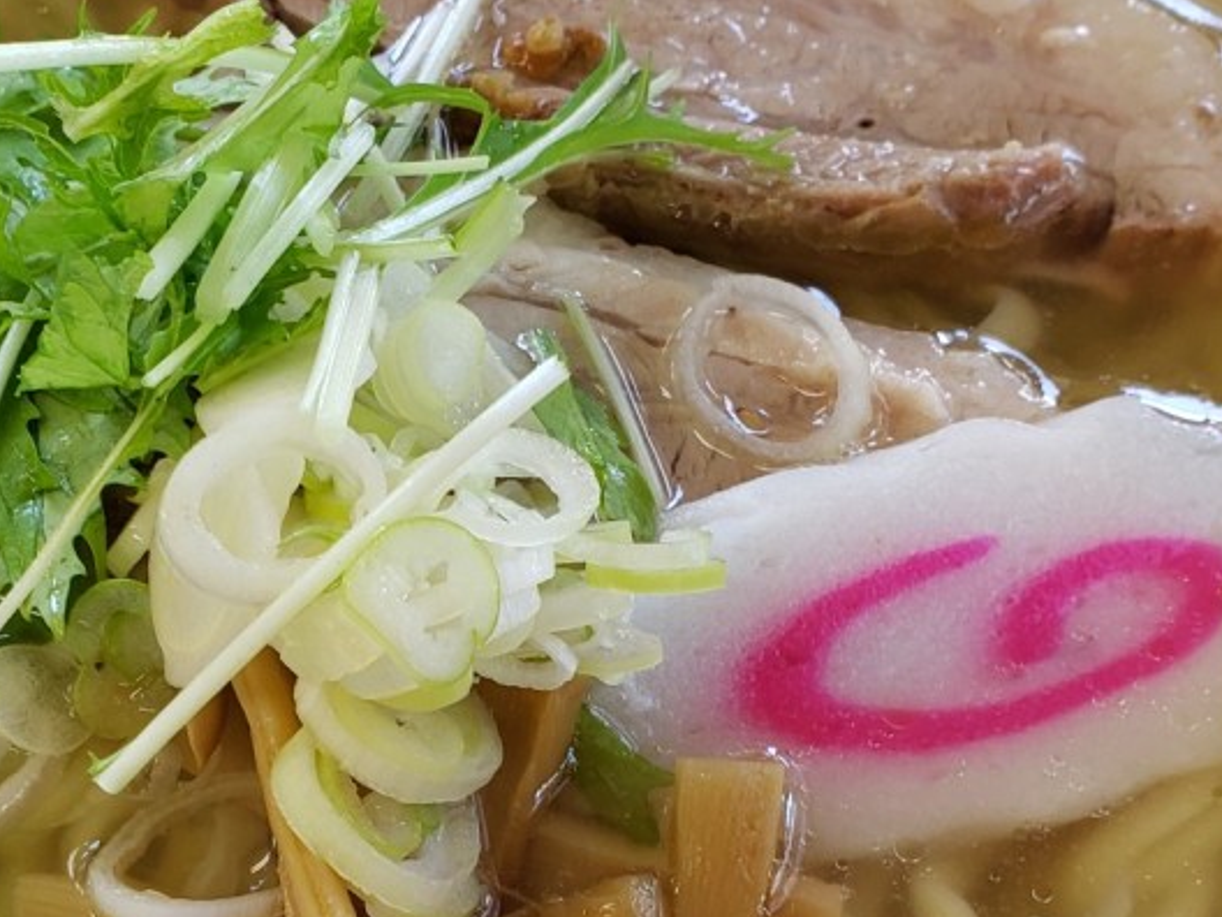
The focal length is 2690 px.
Prompt: Tell me the distance from the camera to the sliced green onion at (371,855). Round it. Don't use digits.
Response: Eight inches

Prompt: From where this photo was taken, how far away is the spot at pixel (968,744)? Round it. Don't use digits.
Response: Nine inches

Prompt: How far is the spot at pixel (1142,888) from where the picture was taken? Round it. Don't use digits.
Response: Nine inches

Prompt: Tell me the distance from the viewpoint to the spot at pixel (621,728). Round it. Don't use digits.
Response: Eight inches

Prompt: How far away does the spot at pixel (887,834) sit from the point where this was shot? Round it. Don't use digits.
Response: Nine inches

